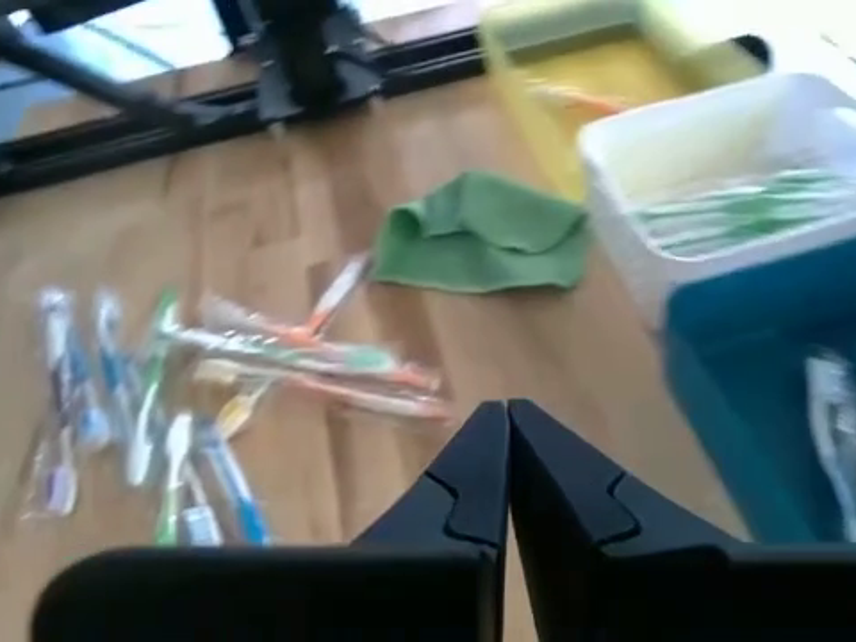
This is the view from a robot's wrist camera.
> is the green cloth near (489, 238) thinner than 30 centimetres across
Yes.
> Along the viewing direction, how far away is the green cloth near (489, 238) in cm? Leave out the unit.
46.1
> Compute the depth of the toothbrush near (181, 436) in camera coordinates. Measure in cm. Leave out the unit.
37.3
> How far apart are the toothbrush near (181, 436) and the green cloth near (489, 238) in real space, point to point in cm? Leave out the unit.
26.4
